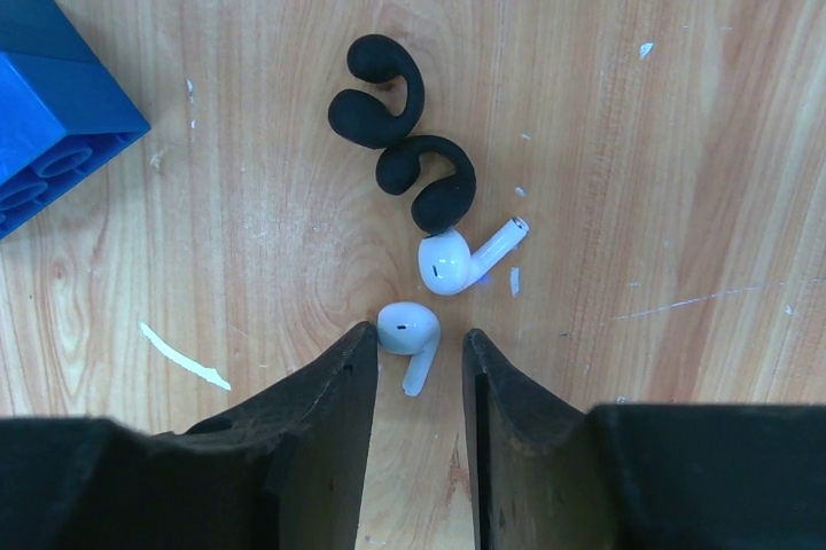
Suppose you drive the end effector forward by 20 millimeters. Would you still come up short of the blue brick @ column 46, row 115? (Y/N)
N.
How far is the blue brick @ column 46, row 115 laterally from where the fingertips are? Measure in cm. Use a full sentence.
Measured sideways from the fingers, the position of the blue brick @ column 46, row 115 is 7.6 centimeters to the left.
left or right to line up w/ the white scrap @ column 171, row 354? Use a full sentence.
Compared with the jaws, the white scrap @ column 171, row 354 is off to the left.
